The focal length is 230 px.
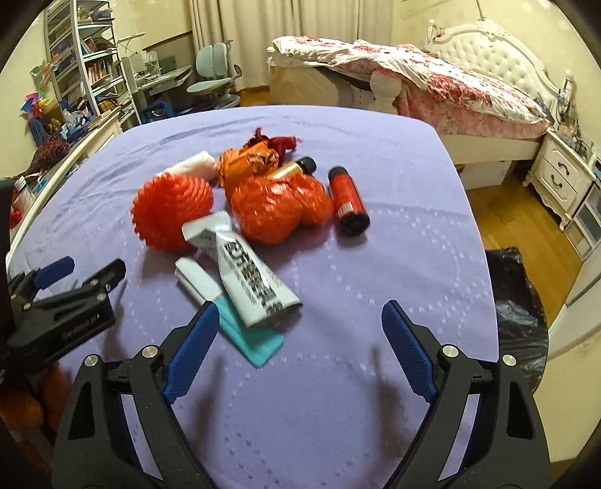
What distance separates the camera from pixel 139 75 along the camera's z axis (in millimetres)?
1239

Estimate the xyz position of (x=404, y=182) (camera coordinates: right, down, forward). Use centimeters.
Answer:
(10.4, -6.1, 21.3)

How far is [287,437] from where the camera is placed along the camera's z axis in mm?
92

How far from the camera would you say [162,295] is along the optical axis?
151mm

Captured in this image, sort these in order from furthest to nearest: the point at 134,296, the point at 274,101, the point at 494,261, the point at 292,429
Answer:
the point at 274,101
the point at 494,261
the point at 134,296
the point at 292,429

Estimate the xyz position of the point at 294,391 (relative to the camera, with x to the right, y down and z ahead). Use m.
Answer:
(-0.004, 0.082, 0.109)

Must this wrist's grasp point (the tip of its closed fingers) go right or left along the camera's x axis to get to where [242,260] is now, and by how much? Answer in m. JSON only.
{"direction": "left", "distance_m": 0.038}

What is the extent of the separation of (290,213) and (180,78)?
224.1 cm

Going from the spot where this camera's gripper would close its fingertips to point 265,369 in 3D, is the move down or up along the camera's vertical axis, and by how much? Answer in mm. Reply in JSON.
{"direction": "down", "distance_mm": 36}

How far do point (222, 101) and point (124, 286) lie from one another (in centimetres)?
249.4

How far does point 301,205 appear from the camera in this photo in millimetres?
157

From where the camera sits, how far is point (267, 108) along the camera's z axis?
0.380 metres

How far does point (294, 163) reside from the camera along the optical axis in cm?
20.6

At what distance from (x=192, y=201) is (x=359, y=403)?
17.1 cm

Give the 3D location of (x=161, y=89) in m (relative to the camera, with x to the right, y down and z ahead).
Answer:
(-1.204, -1.316, 1.394)

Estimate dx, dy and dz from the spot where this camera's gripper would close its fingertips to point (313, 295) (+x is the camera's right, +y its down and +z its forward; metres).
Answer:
(0.007, -0.003, 0.017)

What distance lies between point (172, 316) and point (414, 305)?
0.165 meters

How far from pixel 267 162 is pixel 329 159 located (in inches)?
3.14

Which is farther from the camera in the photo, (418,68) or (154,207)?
(418,68)

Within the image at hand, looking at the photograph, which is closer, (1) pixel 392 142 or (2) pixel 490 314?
(2) pixel 490 314

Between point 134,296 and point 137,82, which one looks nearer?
point 134,296

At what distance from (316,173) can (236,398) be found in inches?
8.21

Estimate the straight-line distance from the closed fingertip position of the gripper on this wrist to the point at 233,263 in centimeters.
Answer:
5.1

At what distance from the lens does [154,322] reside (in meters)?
0.137

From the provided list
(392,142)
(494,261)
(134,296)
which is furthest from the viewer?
(494,261)

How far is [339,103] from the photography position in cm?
79.2

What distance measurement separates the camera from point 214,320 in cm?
10.3
